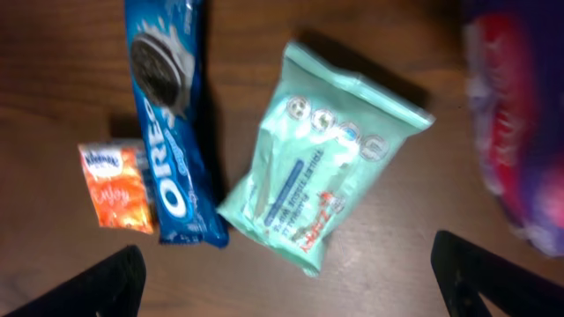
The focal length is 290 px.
<question>Panning a tight window horizontally from the pale green packet seen at (337, 124) toward the blue packet seen at (163, 21): is that a pan to the right or left?
a) right
b) left</question>
<answer>b) left</answer>
<question>Reading the image from its left edge, does the pale green packet seen at (337, 124) come later than the blue packet seen at (163, 21)?
a) yes
b) no</question>
<answer>a) yes</answer>
<question>If the robot turns its camera a little to the left, does the orange packet seen at (115, 161) move toward the middle of the view?
a) no
b) yes</question>
<answer>b) yes</answer>
